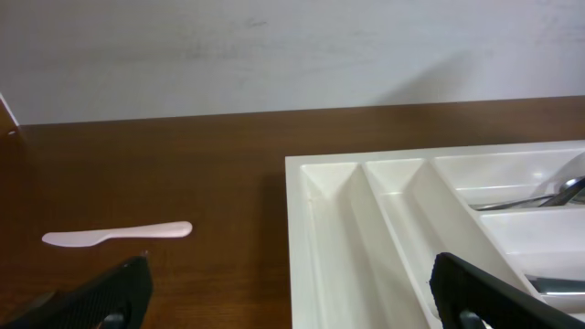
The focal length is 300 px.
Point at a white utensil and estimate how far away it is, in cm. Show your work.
Pixel: (177, 228)
Opposite edges: (44, 241), (191, 229)
Apparent size = sqrt((191 - 44)**2 + (241 - 229)**2) = 147 px
True size ~ 17.0 cm
Distance = focal length * true size / apparent size = 300 * 17.0 / 147 = 34.7 cm
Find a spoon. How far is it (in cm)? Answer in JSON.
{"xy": [528, 200], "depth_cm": 35.9}
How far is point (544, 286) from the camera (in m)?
0.27
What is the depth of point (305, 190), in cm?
35.6
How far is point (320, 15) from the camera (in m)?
0.53
